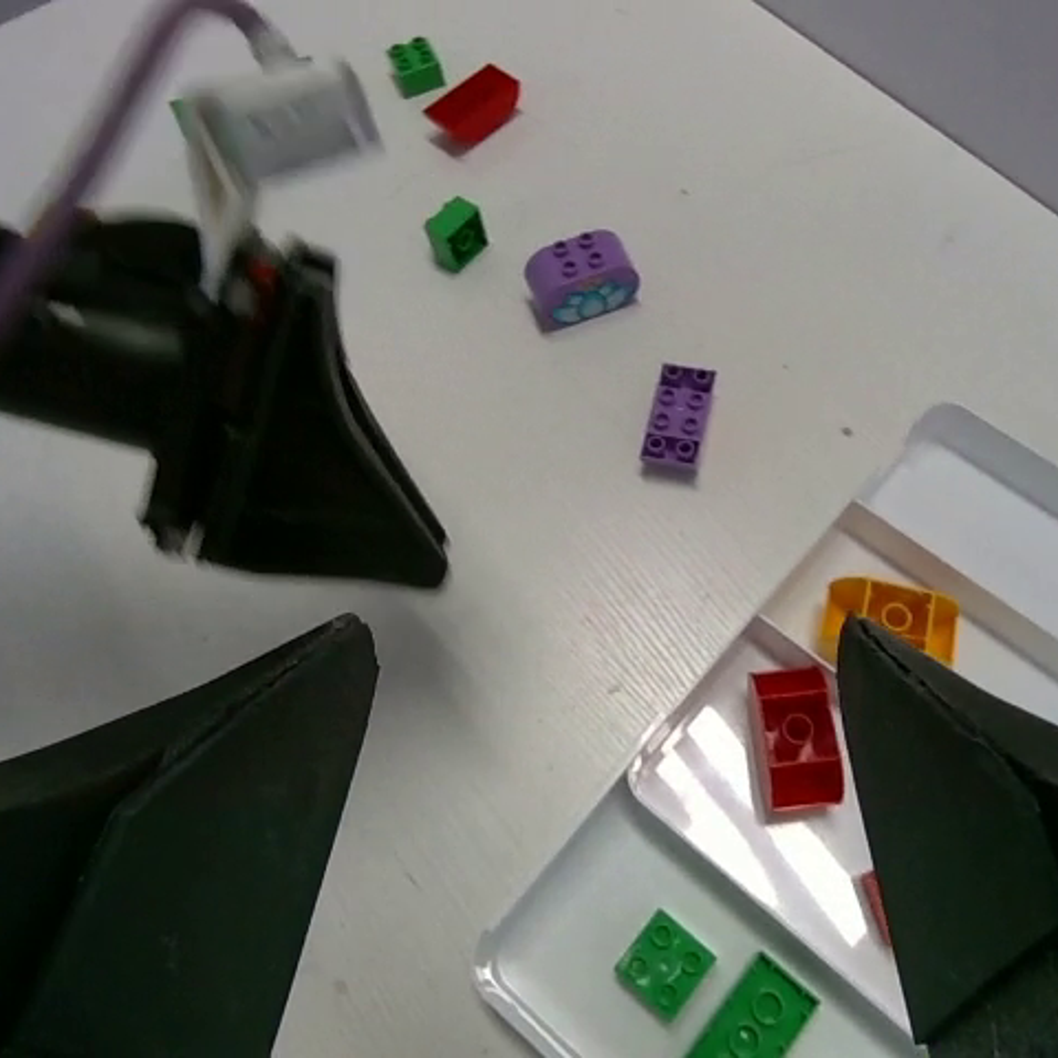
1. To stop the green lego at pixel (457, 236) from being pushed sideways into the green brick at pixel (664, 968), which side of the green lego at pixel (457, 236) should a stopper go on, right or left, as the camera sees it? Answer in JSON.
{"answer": "right"}
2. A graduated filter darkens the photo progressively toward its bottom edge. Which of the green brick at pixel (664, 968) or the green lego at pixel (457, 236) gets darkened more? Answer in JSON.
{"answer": "the green brick"}
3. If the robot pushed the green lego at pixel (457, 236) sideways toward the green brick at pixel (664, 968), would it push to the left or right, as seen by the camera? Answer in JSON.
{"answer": "right"}
